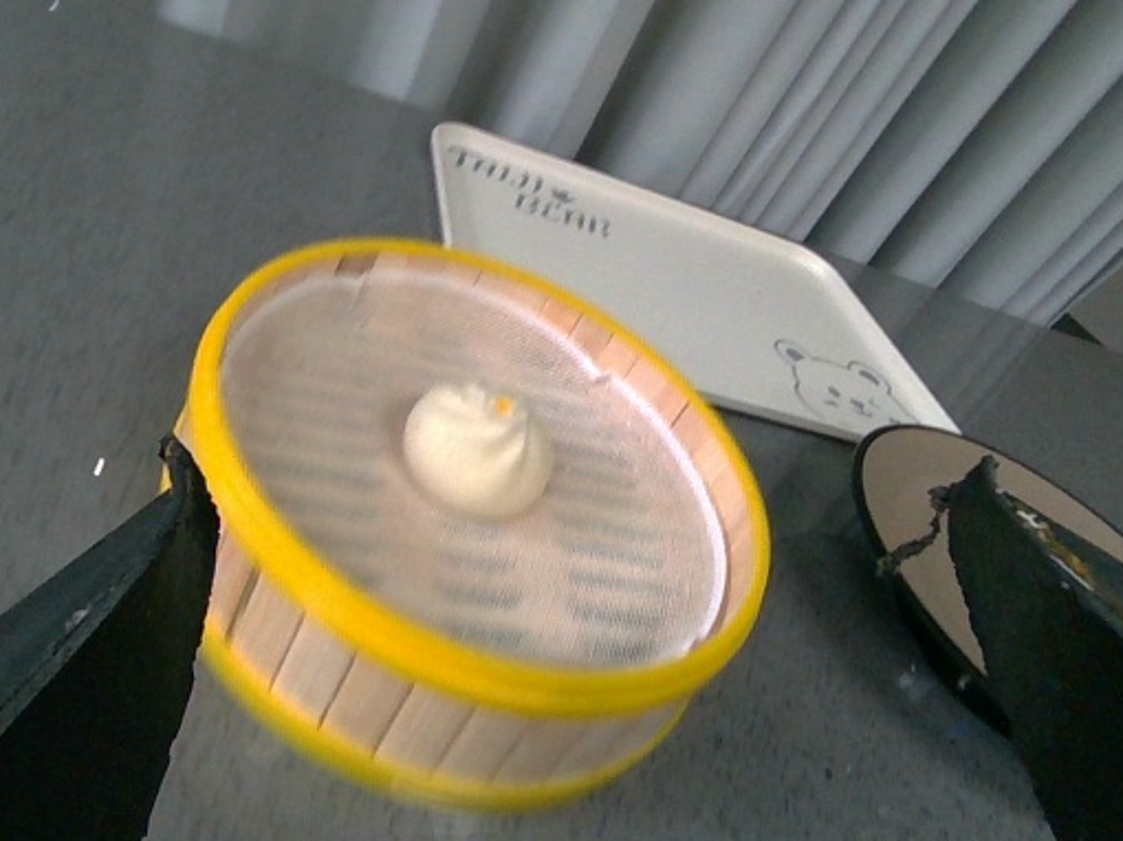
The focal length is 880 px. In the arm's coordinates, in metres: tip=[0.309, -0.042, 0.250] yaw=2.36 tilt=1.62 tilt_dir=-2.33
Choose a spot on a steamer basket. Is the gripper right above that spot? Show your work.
Steamer basket: pixel (439, 710)
Where the gripper would land: below the image
Offset right in the image ≈ 0.026 m
Offset up in the image ≈ 0.081 m
Image right, in the arm's axes = (cos(yaw), sin(yaw)) = (cos(2.36), sin(2.36)) = (-0.710, 0.704)
Image up, in the arm's axes = (-sin(yaw), cos(yaw)) = (-0.704, -0.710)
Move = offset right × image right + offset up × image up = 0.026 × (-0.710, 0.704) + 0.081 × (-0.704, -0.710) = (-0.075, -0.039) m
Goal = tip + move = (0.309, -0.042) + (-0.075, -0.039) = (0.234, -0.081) m
Length of the move = √((-0.075)² + (-0.039)²) = 0.085 m
Lined up (within 0.02 m)? 0.085 ≥ 0.02, so no
